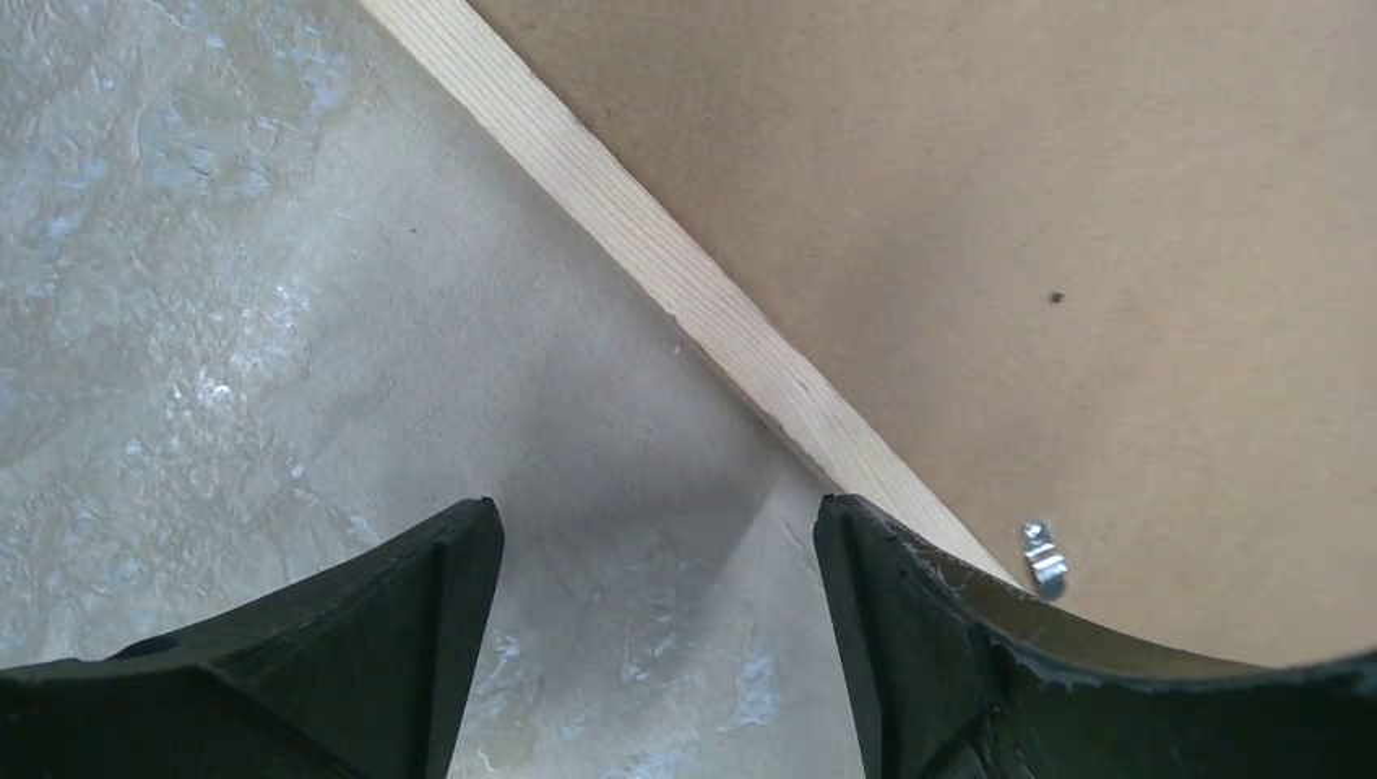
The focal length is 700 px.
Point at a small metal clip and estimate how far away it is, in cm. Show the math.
Location: (1040, 550)
Edge pixels: (1030, 521), (1059, 596)
Span in pixels = √((1059 − 1030)² + (596 − 521)²) = 80 px
Real span ≈ 2.3 cm
Depth = focal length × real span / span in pixels = 700 × 2.3 / 80 = 20.1 cm
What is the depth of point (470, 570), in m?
0.127
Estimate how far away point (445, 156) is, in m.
0.148
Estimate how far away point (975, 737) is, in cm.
7.5
